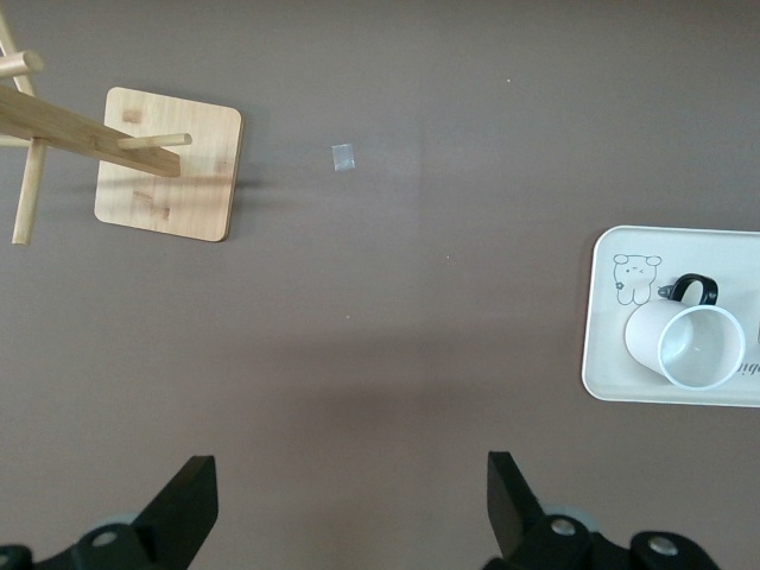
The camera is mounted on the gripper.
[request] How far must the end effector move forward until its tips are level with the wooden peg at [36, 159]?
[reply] 6.6 in in the pointing direction.
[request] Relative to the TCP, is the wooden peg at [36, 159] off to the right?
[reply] no
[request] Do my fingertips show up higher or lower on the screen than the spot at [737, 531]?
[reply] The fingertips are higher in the image.
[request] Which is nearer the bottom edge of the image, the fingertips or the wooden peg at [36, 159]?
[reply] The fingertips are nearer the bottom of the image than the wooden peg at [36, 159].
